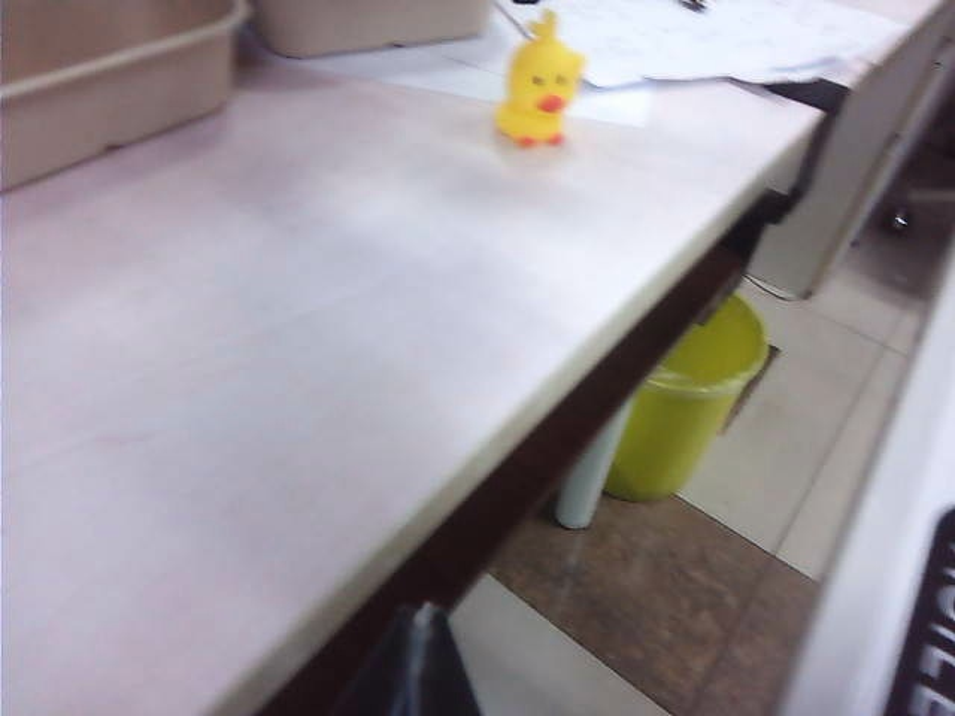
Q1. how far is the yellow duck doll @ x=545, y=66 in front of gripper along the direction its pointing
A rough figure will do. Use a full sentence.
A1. Ignoring sideways offset, the yellow duck doll @ x=545, y=66 is ahead of the fingertips along the gripper's axis by 29 cm.

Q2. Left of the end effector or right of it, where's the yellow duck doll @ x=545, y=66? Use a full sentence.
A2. The lateral correction needed for the yellow duck doll @ x=545, y=66 is to the right.

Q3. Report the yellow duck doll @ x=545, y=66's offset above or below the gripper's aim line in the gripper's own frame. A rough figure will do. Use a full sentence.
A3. In the eye-in-hand camera, the up/down gap between the gripper's aim and the yellow duck doll @ x=545, y=66 is 4 cm up.

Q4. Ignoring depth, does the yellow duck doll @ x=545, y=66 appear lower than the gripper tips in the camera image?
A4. No.

